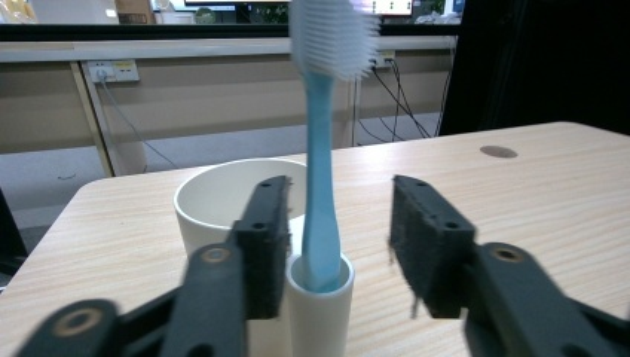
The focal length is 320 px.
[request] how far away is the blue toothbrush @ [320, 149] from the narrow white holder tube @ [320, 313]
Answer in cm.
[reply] 5.4
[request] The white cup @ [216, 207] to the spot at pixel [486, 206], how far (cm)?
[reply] 27.6
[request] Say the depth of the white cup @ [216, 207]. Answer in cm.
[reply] 18.5
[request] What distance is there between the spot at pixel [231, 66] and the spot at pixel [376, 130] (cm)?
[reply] 81.3
